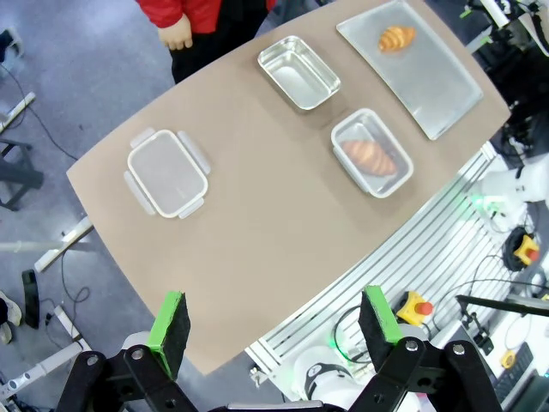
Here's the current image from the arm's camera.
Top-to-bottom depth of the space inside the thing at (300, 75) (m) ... 0.052 m
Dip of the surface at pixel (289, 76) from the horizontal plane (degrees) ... 3 degrees
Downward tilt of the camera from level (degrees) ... 82 degrees
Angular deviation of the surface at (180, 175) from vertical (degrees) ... 89 degrees
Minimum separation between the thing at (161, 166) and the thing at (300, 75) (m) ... 0.243 m
